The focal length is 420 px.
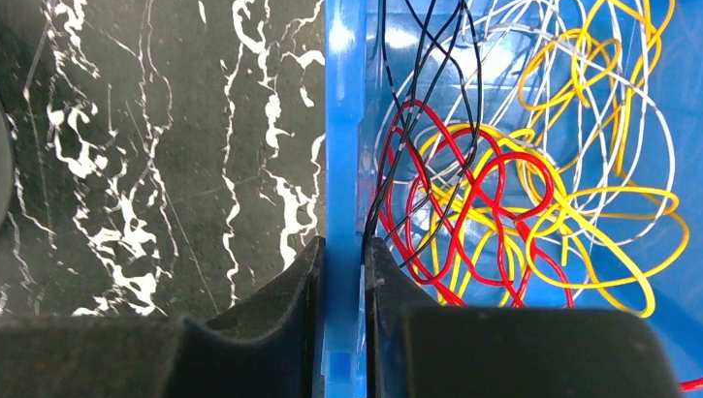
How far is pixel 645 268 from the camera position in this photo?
0.199m

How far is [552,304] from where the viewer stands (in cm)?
24.0

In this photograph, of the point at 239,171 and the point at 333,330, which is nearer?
the point at 333,330

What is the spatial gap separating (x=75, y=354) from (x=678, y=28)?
24.3 centimetres

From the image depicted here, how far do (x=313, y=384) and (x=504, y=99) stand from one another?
0.170 meters

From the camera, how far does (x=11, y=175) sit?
259 millimetres

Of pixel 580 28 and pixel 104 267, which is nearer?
pixel 580 28

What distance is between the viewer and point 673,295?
0.184 metres

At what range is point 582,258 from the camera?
0.230m

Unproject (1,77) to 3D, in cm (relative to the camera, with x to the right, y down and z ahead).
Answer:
(-19.8, -6.9, 24.3)

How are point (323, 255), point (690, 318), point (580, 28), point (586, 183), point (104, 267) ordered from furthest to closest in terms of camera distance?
point (104, 267), point (586, 183), point (580, 28), point (690, 318), point (323, 255)

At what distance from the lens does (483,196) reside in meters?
0.209

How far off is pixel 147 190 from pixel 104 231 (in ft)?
0.141

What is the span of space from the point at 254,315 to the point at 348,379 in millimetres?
66

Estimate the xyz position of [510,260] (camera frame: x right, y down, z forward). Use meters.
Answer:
(0.088, 0.034, 0.228)

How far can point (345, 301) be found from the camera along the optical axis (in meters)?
0.125

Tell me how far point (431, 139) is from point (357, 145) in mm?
108

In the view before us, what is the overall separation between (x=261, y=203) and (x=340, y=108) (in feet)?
0.489

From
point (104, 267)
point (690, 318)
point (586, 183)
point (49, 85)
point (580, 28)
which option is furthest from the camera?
point (104, 267)

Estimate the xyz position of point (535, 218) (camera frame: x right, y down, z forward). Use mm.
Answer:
(100, 10, 223)

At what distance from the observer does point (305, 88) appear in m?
0.228

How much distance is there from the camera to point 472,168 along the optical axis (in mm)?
217
